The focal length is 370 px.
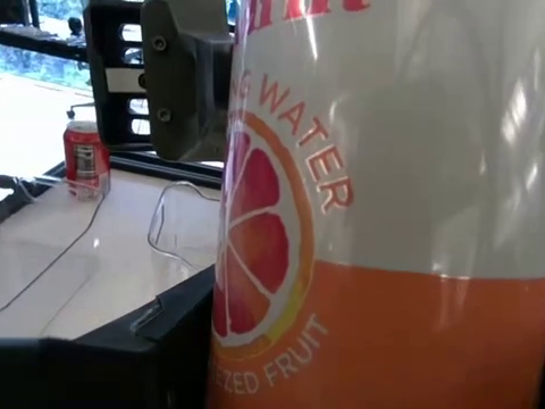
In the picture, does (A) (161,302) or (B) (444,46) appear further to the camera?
(A) (161,302)

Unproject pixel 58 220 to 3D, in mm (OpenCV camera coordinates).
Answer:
(-326, 26, 590)

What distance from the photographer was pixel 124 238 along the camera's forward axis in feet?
1.905

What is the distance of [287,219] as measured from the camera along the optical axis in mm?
61

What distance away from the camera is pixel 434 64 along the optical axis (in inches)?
2.08

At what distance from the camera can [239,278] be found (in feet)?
0.220

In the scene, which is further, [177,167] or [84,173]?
[177,167]

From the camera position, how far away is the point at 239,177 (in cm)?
6.8

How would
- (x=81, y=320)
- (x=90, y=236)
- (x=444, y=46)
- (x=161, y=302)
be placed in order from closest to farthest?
(x=444, y=46)
(x=161, y=302)
(x=81, y=320)
(x=90, y=236)

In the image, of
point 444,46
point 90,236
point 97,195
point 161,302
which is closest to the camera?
point 444,46

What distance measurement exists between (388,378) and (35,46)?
232.4 cm

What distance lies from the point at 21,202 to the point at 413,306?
694 mm

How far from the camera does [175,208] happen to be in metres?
0.672

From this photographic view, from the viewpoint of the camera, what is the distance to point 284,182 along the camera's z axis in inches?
2.40

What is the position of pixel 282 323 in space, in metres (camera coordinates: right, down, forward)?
(0.002, 0.020, 0.061)

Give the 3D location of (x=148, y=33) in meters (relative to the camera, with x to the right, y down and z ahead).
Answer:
(-0.044, -0.061, 0.135)

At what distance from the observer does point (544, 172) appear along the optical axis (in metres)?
0.056

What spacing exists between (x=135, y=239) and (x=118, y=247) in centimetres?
2.9

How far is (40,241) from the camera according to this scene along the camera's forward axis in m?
0.543

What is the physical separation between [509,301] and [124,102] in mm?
144

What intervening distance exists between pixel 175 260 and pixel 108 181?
0.708ft

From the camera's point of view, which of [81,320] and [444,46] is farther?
[81,320]
